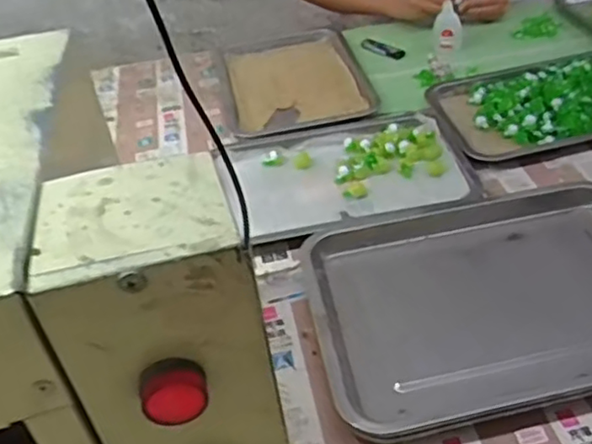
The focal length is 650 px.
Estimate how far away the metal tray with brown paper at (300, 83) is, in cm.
99.3
